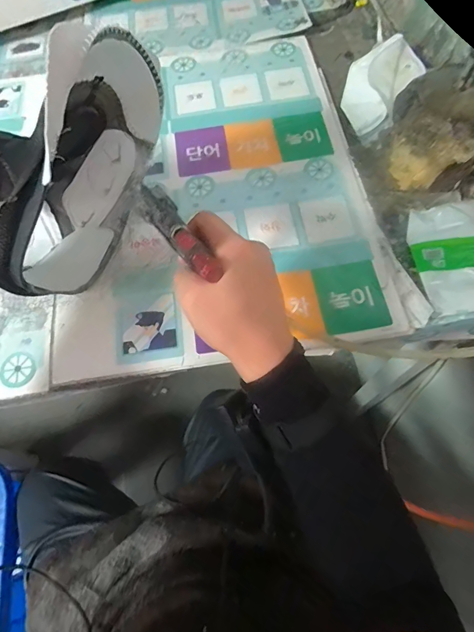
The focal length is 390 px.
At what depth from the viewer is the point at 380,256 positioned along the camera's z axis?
1.511 ft

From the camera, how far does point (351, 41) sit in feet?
2.115

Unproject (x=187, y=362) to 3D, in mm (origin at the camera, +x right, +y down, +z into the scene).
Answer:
(-53, 50, 418)

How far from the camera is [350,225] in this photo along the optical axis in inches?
19.05

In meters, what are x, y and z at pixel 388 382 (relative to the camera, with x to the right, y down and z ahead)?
(0.300, 0.132, 0.765)

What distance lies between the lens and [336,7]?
67.6 cm

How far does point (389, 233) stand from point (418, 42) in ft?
1.128

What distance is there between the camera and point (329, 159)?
53.3 cm

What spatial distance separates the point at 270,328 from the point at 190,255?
0.080 meters

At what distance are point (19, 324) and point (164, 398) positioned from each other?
79.6 cm

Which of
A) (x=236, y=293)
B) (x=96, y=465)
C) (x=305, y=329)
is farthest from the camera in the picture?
(x=96, y=465)

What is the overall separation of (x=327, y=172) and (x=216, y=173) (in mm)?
151

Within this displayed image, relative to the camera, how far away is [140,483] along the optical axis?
43.91 inches

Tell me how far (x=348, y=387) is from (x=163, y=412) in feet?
1.858

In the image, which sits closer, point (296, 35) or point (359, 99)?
point (359, 99)

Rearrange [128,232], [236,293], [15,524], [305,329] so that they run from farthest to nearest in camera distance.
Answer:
1. [15,524]
2. [128,232]
3. [305,329]
4. [236,293]

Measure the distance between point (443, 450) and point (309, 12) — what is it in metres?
0.838

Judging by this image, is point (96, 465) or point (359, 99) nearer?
point (359, 99)

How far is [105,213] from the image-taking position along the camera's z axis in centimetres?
48.3

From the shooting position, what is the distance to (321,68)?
0.616 m

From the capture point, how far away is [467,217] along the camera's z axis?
473mm

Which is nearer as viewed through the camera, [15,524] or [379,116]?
[379,116]

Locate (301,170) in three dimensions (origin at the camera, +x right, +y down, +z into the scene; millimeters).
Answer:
(88, -199, 529)
